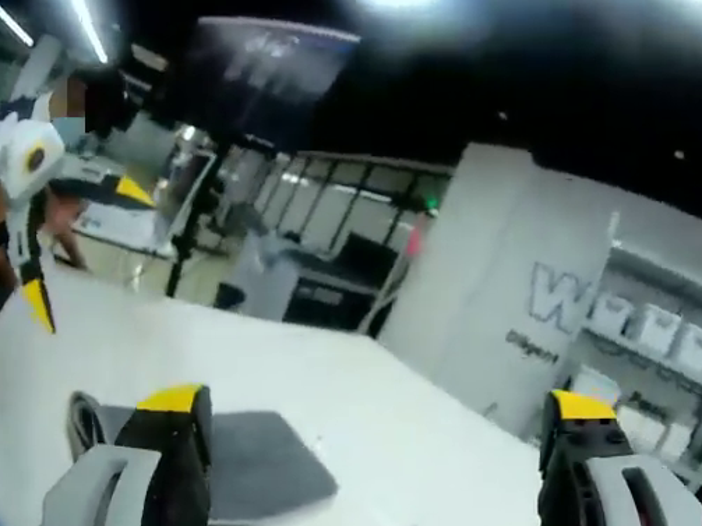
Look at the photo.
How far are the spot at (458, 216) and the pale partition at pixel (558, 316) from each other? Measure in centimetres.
132.5 centimetres
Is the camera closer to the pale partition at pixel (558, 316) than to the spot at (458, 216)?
yes
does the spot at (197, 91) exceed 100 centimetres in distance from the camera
no
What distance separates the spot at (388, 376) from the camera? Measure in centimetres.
87.8 centimetres
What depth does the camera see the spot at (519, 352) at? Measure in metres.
2.135 metres
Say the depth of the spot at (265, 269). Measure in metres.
2.479 metres
